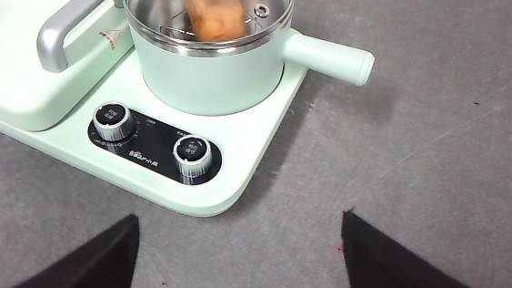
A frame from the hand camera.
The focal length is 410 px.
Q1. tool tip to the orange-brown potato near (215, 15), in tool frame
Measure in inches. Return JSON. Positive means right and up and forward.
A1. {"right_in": -0.9, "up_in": 1.3, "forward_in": 11.0}

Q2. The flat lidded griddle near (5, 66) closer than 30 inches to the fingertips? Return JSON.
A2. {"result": true}

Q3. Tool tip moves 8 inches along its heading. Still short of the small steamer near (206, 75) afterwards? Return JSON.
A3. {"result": true}

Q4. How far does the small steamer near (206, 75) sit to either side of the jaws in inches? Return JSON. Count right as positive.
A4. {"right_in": -1.2}

